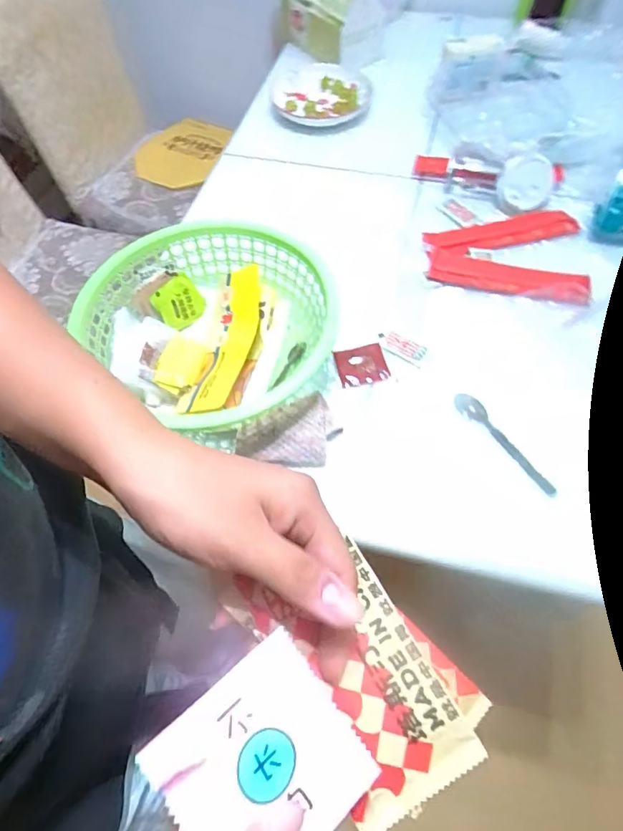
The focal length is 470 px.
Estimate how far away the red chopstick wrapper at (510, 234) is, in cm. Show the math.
Edges: (426, 249), (575, 219)
True size across the view ≈ 24.7 cm
Apparent size = √((575 − 426)² + (249 − 219)²) = 152 px
Distance = focal length × true size ÷ apparent size = 470 × 24.7 ÷ 152 = 76.4 cm
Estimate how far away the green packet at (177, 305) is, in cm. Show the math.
Edges: (161, 284), (194, 323)
True size across the view ≈ 7.1 cm
Apparent size = √((194 − 161)² + (323 − 284)²) = 51 px
Distance = focal length × true size ÷ apparent size = 470 × 7.1 ÷ 51 = 65.4 cm
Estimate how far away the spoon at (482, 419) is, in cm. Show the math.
Edges: (455, 395), (556, 491)
True size across the view ≈ 17.5 cm
Apparent size = √((556 − 455)² + (491 − 395)²) = 139 px
Distance = focal length × true size ÷ apparent size = 470 × 17.5 ÷ 139 = 59.2 cm
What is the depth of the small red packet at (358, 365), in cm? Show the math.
Edges: (337, 372), (386, 361)
True size across the view ≈ 7.0 cm
Apparent size = √((386 − 337)² + (372 − 361)²) = 50 px
Distance = focal length × true size ÷ apparent size = 470 × 7.0 ÷ 50 = 65.8 cm
